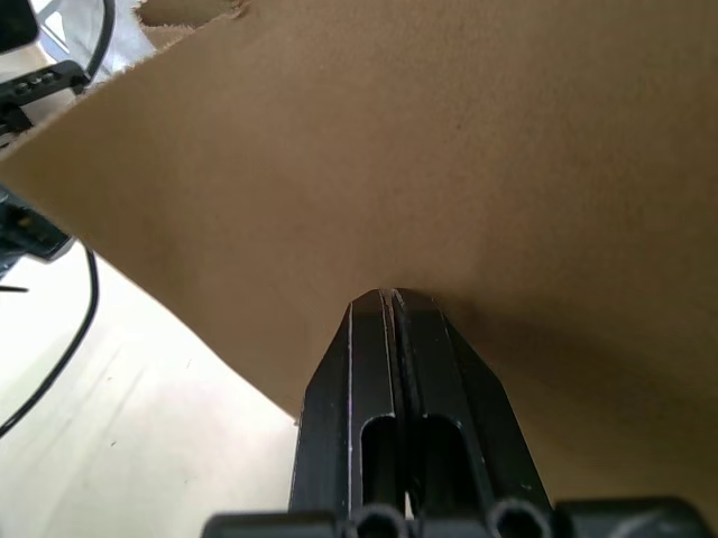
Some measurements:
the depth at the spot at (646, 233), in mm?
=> 67
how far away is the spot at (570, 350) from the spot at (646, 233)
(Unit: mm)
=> 27
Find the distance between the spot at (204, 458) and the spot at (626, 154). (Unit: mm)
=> 217
